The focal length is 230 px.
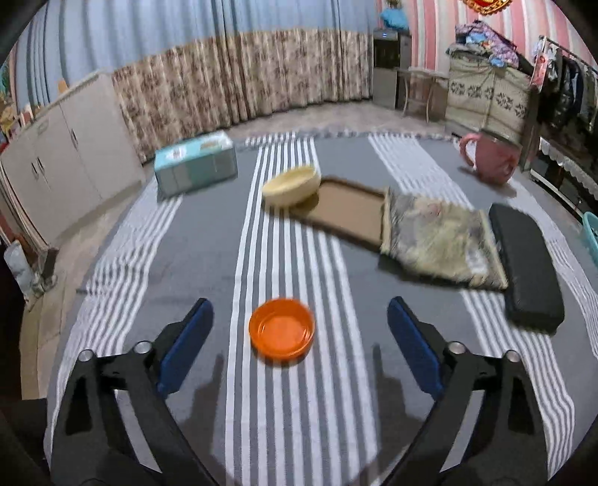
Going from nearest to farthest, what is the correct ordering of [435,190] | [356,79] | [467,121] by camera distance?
[435,190] → [467,121] → [356,79]

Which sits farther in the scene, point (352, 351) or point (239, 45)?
point (239, 45)

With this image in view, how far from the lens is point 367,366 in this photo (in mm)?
123

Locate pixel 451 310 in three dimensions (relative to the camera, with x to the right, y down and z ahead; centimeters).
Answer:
(11.4, 5.4, 14.0)

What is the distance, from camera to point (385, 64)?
6.581 ft

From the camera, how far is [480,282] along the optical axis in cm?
14.5

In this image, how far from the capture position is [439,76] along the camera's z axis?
1.583 m

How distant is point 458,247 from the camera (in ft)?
0.544

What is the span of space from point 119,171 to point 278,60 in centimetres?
179.1

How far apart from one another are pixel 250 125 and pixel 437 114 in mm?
2026

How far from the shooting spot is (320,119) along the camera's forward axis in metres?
1.960

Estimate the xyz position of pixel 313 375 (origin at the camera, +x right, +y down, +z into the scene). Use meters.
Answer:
(0.009, 0.083, 0.122)

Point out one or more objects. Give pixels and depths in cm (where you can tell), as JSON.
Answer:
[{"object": "rumpled patterned cloth", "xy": [441, 242], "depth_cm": 16.7}, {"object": "teal tissue box", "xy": [196, 163], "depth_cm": 25.8}, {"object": "pink mug", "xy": [491, 157]}, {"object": "black padded case", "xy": [527, 268]}, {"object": "brown tray", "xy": [347, 213], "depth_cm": 22.2}, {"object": "cream bowl", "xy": [292, 185]}]

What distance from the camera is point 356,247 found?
19.2 centimetres

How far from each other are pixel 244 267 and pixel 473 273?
194 mm

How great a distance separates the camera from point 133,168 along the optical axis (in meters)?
1.282

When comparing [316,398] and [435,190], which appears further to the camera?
[435,190]

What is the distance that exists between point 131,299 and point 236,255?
108 mm
